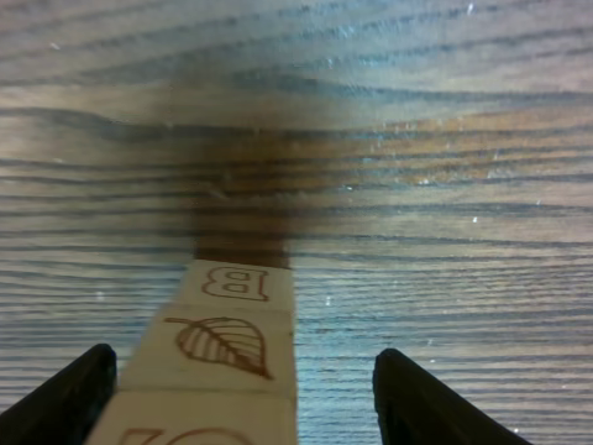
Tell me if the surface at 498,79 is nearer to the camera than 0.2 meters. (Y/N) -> Y
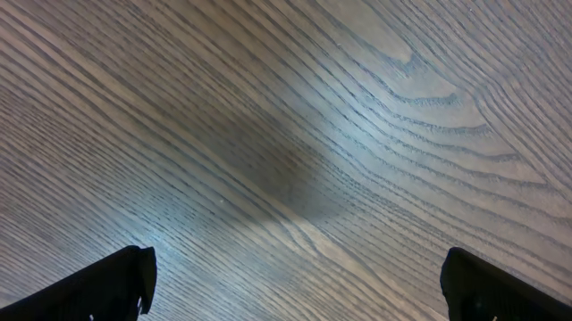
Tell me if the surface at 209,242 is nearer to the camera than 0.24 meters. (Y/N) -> Y
